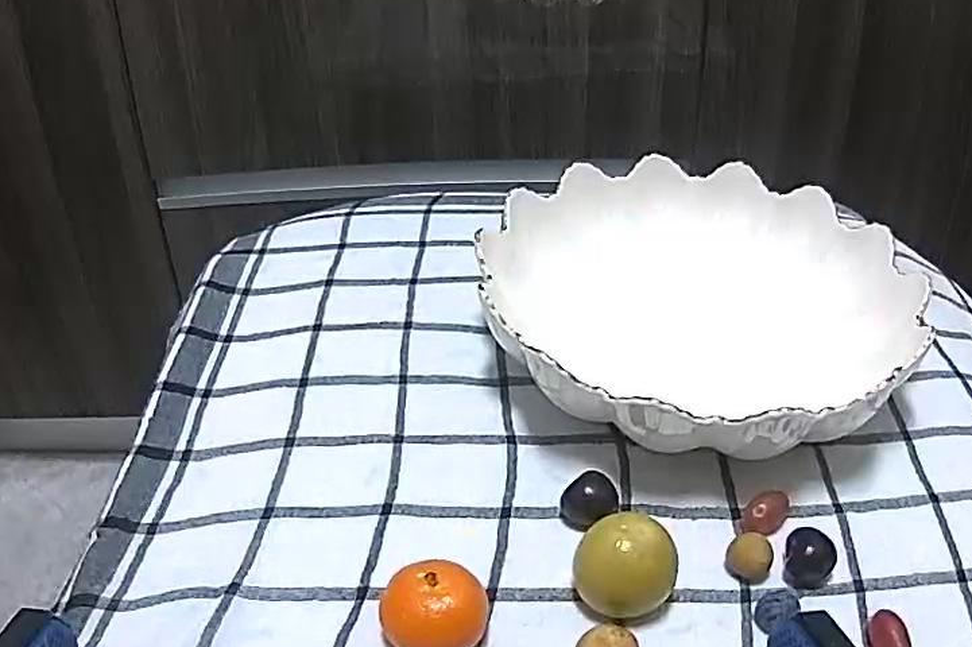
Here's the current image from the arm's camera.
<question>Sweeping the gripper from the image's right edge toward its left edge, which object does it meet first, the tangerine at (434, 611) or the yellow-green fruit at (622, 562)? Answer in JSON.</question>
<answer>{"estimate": "the yellow-green fruit"}</answer>
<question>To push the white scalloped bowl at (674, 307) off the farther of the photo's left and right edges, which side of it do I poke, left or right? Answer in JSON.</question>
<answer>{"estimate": "right"}</answer>
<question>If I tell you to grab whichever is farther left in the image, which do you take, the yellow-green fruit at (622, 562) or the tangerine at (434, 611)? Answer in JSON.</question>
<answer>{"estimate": "the tangerine"}</answer>
